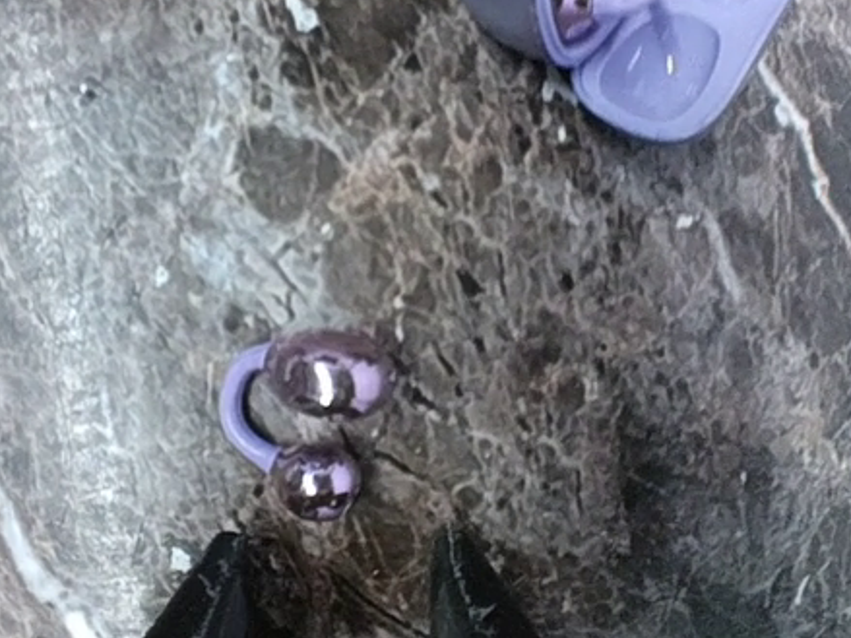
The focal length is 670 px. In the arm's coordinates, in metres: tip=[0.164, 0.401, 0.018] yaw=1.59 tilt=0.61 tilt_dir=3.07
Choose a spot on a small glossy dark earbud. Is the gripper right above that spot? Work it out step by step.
Small glossy dark earbud: pixel (328, 373)
Going straight down, the gripper lands at: (338, 548)
Gap right in the image ≈ -0.001 m
Gap up in the image ≈ 0.030 m
Image right, in the arm's axes = (cos(yaw), sin(yaw)) = (cos(1.59), sin(1.59)) = (-0.019, 1.000)
Image up, in the arm's axes = (-sin(yaw), cos(yaw)) = (-1.000, -0.019)
Move = gap right × image right + gap up × image up = -0.001 × (-0.019, 1.000) + 0.030 × (-1.000, -0.019) = (-0.030, -0.002) m
New position = tip + move = (0.164, 0.401) + (-0.030, -0.002) = (0.134, 0.399) m
Distance to move = √((-0.030)² + (-0.002)²) = 0.030 m
Lined up (within 0.02 m)? 0.030 ≥ 0.02, so no
